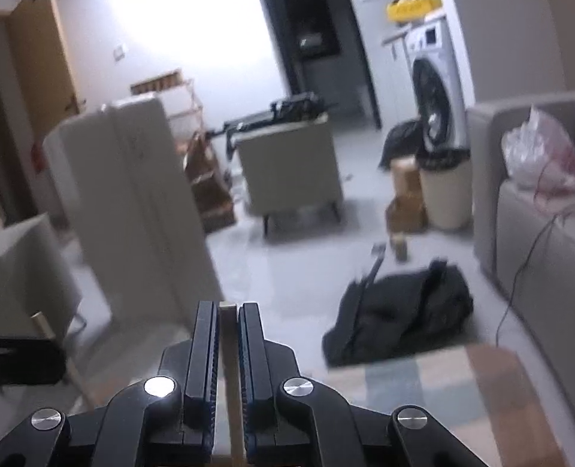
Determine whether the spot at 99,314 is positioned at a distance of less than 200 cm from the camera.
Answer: Yes
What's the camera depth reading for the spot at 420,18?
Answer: Approximately 164 cm.
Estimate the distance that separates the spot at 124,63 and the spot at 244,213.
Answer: Around 164 cm, point to point.
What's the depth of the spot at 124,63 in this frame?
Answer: Close to 250 cm.
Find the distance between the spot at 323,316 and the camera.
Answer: The camera is 112 cm from the spot at 323,316.
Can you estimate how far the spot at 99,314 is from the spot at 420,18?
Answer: approx 213 cm
